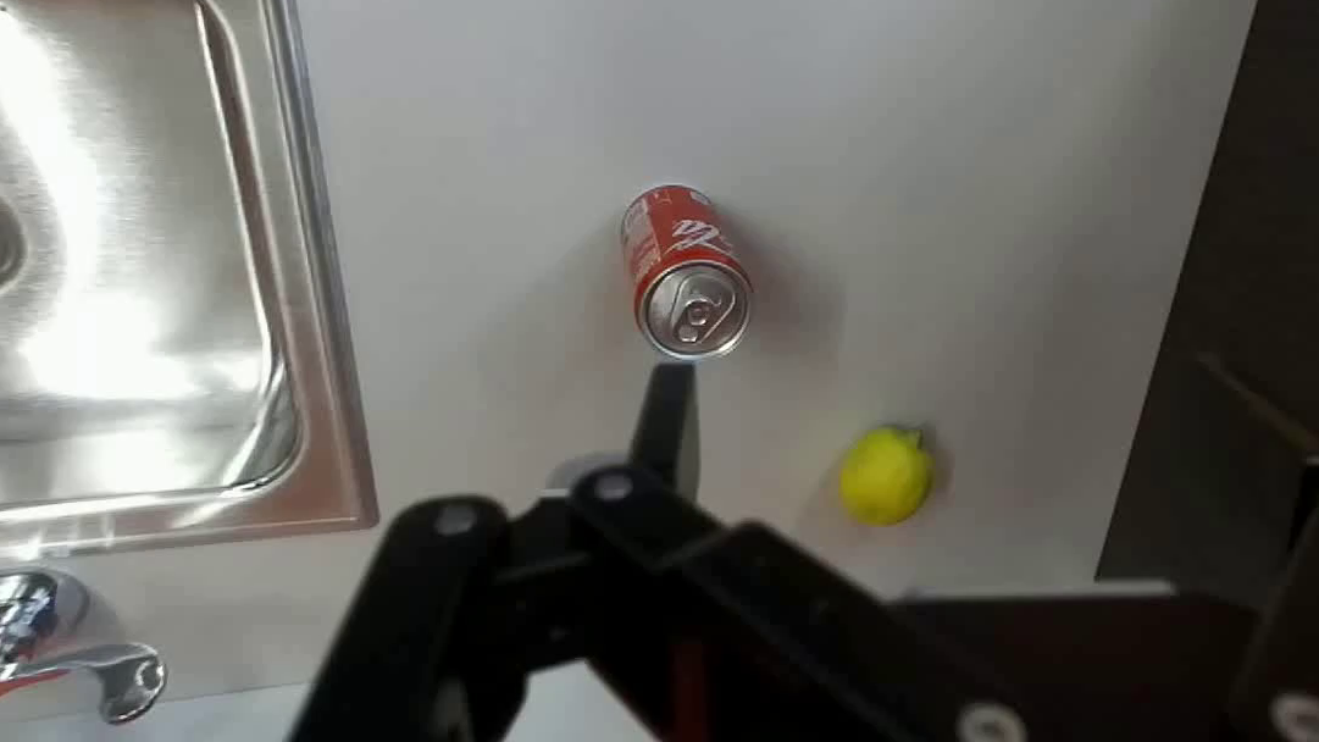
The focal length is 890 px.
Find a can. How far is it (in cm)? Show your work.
Location: (692, 292)
Opposite edges: (631, 281), (738, 262)
Size in pixels = sqrt((738 - 631)^2 + (281 - 262)^2) = 109 px
Real size: about 5.0 cm
Depth = focal length * real size / size in pixels = 890 * 5.0 / 109 = 40.8 cm
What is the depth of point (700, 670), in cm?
9.8
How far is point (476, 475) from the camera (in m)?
0.542
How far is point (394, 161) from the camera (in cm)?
45.1
